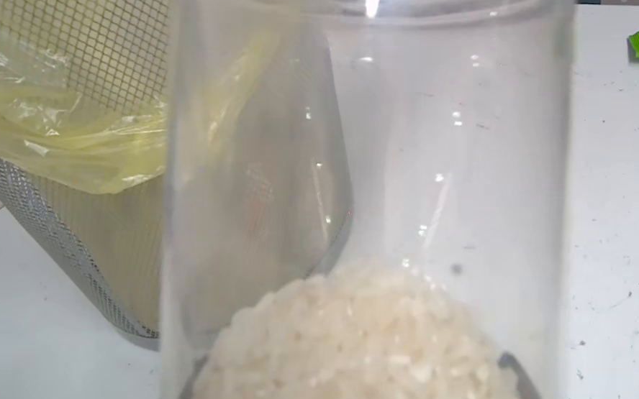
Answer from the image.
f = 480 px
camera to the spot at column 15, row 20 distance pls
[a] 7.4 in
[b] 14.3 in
a

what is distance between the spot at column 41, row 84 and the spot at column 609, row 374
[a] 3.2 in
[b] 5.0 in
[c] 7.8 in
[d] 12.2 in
d

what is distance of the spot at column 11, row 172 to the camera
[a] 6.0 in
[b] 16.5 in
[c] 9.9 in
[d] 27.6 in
c

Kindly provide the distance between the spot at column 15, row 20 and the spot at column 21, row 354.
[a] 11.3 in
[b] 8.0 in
a

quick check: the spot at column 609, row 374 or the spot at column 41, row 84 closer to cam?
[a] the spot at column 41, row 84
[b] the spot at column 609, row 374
a

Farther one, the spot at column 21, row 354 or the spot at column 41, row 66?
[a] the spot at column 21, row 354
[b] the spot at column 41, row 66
a

